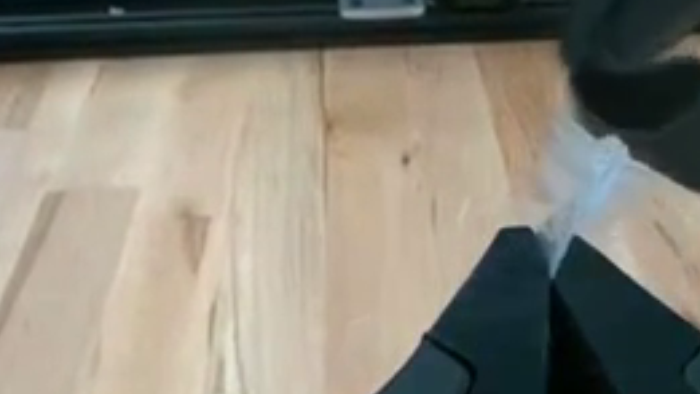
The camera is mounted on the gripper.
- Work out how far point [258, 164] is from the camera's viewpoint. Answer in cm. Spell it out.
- forty-four centimetres
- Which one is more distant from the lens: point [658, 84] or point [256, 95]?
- point [256, 95]
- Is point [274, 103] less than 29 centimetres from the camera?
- nope
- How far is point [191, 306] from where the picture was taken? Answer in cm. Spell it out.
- thirty-seven centimetres
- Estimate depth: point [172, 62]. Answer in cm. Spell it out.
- fifty-two centimetres
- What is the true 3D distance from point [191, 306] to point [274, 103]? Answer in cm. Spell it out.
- fifteen centimetres
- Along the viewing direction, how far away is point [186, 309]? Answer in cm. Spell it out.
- thirty-seven centimetres
